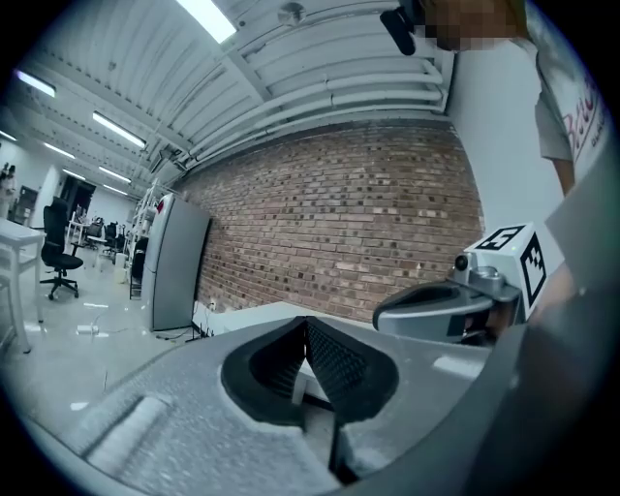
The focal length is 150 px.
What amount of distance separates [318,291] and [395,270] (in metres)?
0.547

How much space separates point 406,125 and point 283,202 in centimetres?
142.8

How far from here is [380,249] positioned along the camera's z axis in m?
0.920

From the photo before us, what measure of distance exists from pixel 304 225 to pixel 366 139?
3.260 ft

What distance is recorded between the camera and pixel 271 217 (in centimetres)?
132.6

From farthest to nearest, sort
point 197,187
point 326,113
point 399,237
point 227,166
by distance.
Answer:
1. point 197,187
2. point 227,166
3. point 326,113
4. point 399,237

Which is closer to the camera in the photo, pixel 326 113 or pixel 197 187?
pixel 326 113

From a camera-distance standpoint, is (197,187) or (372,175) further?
(197,187)

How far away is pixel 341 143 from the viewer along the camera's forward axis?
1.210 m

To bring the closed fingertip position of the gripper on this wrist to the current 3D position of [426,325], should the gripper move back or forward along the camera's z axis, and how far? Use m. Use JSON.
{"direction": "back", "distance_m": 0.022}

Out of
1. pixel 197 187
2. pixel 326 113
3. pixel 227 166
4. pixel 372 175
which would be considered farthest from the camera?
pixel 197 187

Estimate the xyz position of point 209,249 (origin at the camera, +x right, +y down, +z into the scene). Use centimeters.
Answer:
(-120.6, 4.5, 162.2)

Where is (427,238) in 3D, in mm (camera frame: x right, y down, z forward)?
(801, -47, 807)

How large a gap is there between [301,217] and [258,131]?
1.392m

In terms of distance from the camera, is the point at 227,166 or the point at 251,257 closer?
the point at 251,257

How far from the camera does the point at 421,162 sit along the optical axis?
0.898 meters

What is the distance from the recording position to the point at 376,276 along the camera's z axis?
0.895 meters

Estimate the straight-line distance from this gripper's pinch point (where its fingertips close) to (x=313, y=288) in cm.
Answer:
96.8

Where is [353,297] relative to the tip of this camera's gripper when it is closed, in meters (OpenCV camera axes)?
(0.302, 0.296, 0.814)

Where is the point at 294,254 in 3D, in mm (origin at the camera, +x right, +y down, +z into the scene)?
(-95, 67, 1157)

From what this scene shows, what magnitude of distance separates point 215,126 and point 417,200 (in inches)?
113.93

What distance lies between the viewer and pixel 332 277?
1.005 metres

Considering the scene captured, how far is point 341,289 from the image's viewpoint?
965mm

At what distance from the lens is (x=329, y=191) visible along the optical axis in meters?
1.152

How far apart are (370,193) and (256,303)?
4.310 ft

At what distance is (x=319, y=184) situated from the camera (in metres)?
1.205

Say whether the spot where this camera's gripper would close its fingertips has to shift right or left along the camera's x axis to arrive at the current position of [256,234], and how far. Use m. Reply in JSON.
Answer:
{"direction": "left", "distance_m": 0.495}
